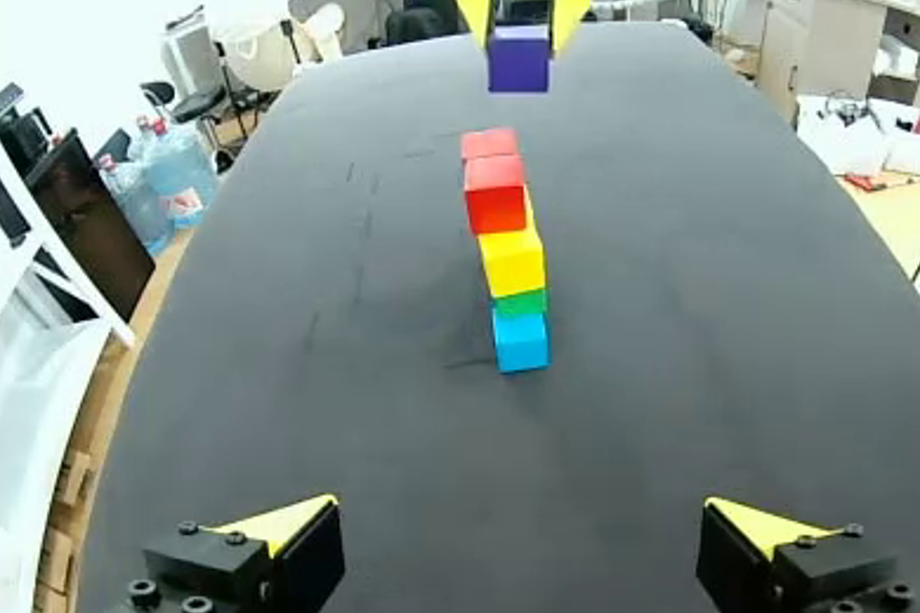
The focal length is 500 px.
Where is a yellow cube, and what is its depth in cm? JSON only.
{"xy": [513, 253], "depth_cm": 25.4}
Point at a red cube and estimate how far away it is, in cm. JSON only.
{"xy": [491, 178], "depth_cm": 24.6}
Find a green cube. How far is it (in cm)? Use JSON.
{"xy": [524, 302], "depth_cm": 28.4}
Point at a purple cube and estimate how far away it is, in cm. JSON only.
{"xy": [520, 48], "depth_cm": 21.7}
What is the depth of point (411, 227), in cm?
41.6
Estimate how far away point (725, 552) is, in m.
0.092
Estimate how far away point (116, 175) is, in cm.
142.3
